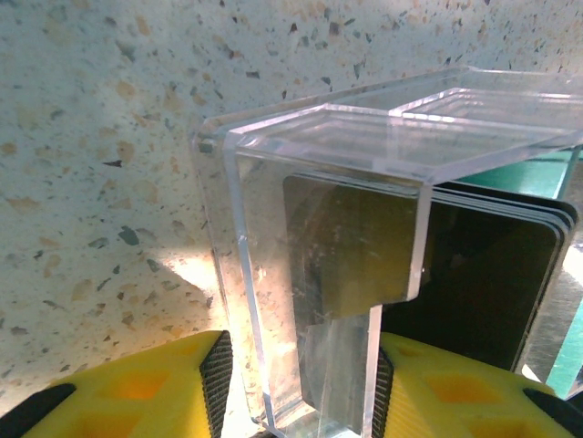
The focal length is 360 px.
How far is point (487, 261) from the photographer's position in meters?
0.076

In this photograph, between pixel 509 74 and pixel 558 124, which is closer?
pixel 558 124

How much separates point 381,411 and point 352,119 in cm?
6.5

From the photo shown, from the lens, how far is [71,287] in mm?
73

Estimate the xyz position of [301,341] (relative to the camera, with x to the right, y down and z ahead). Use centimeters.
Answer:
(0.2, 3.1, 8.8)

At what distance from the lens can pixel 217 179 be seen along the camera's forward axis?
0.270ft

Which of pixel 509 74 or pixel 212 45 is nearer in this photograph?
pixel 212 45

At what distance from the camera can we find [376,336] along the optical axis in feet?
0.244

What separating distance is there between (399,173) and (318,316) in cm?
4.0

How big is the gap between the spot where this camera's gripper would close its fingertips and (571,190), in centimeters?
9.2

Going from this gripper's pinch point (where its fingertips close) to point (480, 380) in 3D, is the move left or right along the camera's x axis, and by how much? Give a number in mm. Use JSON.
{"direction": "right", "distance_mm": 34}

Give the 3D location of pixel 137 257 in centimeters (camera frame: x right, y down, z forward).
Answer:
(-3.4, 0.9, 7.9)

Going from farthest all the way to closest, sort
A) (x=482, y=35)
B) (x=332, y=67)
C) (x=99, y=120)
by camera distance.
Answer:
(x=482, y=35)
(x=332, y=67)
(x=99, y=120)

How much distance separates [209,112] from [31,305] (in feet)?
0.173

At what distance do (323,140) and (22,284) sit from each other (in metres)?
0.066

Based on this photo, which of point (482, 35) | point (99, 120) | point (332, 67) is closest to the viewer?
point (99, 120)

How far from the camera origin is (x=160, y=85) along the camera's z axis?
68 mm

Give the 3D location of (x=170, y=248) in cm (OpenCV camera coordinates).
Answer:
(-2.8, 0.7, 8.2)

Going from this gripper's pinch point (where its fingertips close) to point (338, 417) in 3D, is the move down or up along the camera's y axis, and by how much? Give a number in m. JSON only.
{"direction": "down", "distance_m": 0.018}

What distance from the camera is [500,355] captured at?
81 mm

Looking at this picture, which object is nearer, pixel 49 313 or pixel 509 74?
pixel 49 313

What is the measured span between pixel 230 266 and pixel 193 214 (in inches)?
0.75

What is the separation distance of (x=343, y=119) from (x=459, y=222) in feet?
0.115

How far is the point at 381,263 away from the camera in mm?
64

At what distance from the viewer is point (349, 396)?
0.285 feet

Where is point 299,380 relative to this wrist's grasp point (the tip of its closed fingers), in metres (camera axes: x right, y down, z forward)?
(0.001, 0.009, 0.002)

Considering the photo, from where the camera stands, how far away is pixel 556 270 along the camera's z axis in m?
0.069
